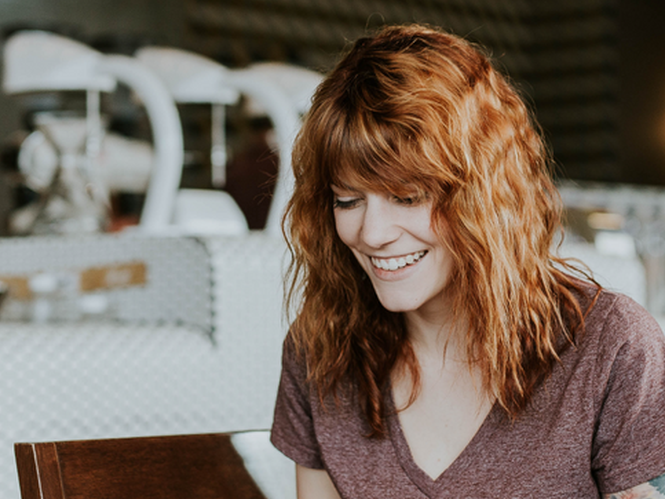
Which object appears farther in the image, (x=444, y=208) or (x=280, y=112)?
(x=280, y=112)

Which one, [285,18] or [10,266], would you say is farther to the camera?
[285,18]

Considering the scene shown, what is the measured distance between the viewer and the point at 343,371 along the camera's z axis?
127 cm

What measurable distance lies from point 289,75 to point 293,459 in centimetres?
99

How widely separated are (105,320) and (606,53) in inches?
219

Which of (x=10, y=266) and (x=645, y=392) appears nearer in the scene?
(x=645, y=392)

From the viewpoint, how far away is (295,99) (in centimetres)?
207

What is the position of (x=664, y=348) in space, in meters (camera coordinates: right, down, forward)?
(0.31, 0.09, 1.15)

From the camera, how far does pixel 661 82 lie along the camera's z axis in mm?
7094

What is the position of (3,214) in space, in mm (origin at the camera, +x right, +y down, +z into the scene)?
(-1084, -115, 4122)

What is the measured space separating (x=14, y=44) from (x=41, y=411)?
0.81m

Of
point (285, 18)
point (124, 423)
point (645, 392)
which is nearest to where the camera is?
point (645, 392)

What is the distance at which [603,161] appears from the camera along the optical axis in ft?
22.4

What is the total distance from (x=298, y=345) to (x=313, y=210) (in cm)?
15

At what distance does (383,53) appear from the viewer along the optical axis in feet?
3.86

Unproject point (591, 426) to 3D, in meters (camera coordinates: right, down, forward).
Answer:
(0.24, 0.16, 1.13)

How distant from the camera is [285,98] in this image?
6.76 ft

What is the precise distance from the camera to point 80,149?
2079 mm

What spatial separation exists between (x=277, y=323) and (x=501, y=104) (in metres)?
0.51

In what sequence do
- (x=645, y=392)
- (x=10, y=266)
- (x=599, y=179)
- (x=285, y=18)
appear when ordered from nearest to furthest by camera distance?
(x=645, y=392), (x=10, y=266), (x=285, y=18), (x=599, y=179)

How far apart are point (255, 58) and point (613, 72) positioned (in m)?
2.33

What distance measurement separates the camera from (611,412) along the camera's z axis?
3.68 ft

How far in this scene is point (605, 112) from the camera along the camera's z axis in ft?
22.3
